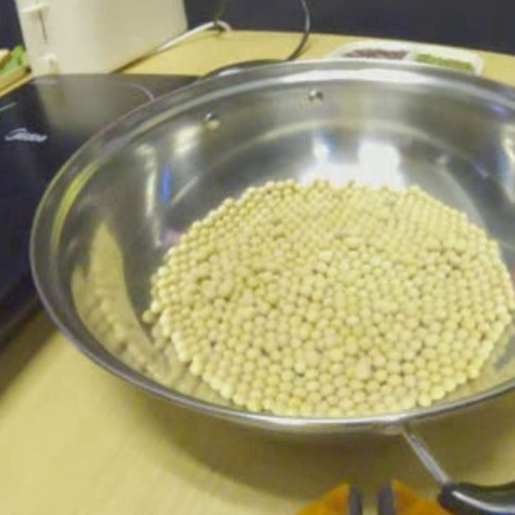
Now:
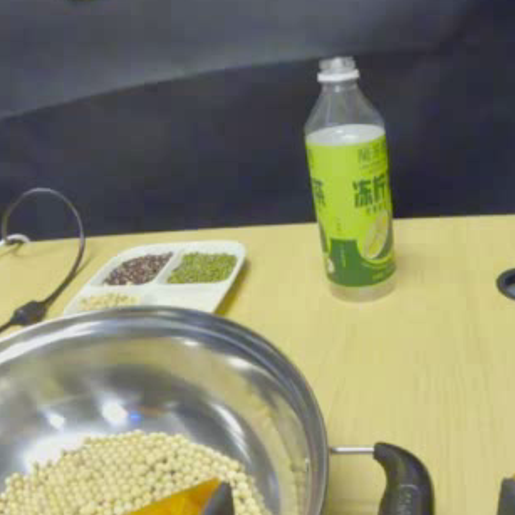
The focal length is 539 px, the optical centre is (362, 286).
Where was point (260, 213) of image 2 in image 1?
[478, 43]
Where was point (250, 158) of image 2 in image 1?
out of view
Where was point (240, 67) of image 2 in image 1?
out of view
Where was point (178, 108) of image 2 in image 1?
out of view
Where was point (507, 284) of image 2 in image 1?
out of view
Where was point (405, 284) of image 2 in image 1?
out of view
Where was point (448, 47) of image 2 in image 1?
out of view
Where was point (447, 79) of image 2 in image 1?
out of view
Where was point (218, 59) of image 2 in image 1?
out of view
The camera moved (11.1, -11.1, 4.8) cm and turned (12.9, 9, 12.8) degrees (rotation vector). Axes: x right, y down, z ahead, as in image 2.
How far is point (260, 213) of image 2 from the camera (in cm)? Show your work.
In image 1: (478, 43)
Lens distortion: too large to triangulate
Estimated depth ≈ 72.5 cm
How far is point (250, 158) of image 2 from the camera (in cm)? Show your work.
In image 1: out of view, so can't triangulate
Estimated depth ≈ 68.3 cm
